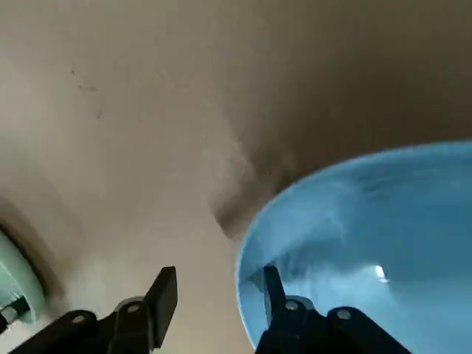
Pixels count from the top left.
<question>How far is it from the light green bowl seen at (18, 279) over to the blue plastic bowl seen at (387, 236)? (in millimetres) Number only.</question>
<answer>391</answer>
